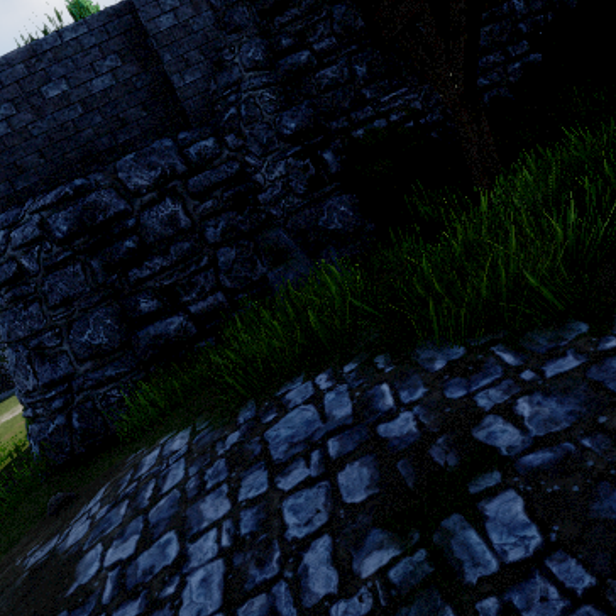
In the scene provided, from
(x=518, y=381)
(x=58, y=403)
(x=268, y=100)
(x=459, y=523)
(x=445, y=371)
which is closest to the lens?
(x=459, y=523)

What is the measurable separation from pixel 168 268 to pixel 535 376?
6.54 m

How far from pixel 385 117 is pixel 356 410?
6796 mm

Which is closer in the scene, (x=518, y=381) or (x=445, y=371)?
(x=518, y=381)

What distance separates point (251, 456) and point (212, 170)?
19.3 ft

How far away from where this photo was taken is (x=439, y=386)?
3.22 m

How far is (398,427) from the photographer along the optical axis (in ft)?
10.1

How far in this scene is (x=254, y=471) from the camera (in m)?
3.40

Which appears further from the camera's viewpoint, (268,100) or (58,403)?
(268,100)

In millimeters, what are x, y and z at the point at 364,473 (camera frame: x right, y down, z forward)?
(316, 916, 2882)

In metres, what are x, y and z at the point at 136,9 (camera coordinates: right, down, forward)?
(-2.44, -4.23, 8.48)

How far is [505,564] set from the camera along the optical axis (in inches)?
80.9

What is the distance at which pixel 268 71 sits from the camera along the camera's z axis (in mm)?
8773

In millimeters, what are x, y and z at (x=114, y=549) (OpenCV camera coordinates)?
(-1299, 1633, 3541)

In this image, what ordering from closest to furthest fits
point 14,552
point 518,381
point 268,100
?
point 518,381 < point 14,552 < point 268,100

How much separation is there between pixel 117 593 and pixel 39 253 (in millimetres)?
6111

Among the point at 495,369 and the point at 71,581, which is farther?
the point at 71,581

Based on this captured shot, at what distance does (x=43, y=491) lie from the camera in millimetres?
7248

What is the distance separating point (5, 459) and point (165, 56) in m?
11.7

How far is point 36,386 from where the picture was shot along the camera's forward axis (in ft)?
26.4

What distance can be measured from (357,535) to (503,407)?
3.40ft

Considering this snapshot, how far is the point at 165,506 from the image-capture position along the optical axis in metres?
3.65

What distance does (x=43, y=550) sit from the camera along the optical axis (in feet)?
15.2
